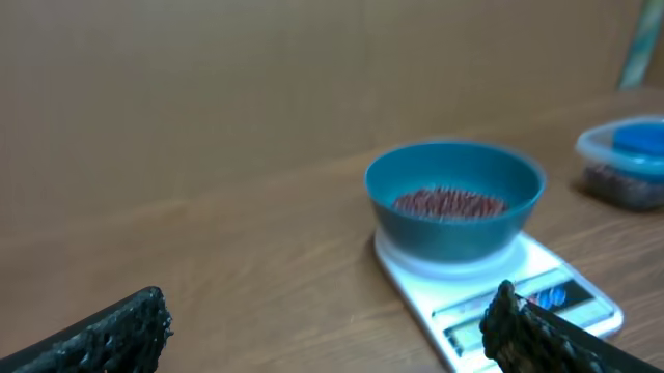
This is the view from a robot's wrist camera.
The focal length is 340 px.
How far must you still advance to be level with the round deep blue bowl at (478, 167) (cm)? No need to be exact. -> 29cm
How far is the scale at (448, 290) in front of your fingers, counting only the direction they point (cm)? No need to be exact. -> 16cm
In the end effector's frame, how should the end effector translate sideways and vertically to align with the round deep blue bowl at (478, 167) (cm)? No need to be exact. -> right 17cm and down 8cm
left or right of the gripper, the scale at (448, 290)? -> right
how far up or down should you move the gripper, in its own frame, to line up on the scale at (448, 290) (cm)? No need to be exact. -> down 15cm
